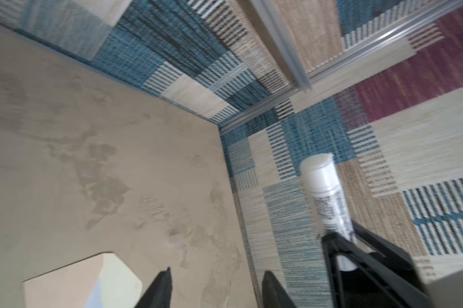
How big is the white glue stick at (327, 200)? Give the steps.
Actual size ≈ 6.1 cm
Edge pixels: (314, 155), (337, 232)
Size in pixels = sqrt((337 - 314)^2 + (232 - 155)^2) = 80 px
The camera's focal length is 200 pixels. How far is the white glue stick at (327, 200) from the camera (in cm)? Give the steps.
Depth = focal length * actual size / size in pixels = 200 * 6.1 / 80 = 15.2 cm
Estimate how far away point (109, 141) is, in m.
0.459
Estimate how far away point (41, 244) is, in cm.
31.7
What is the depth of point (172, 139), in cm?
63.4
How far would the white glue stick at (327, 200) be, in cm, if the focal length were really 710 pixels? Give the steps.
Depth = focal length * actual size / size in pixels = 710 * 6.1 / 80 = 54.1 cm
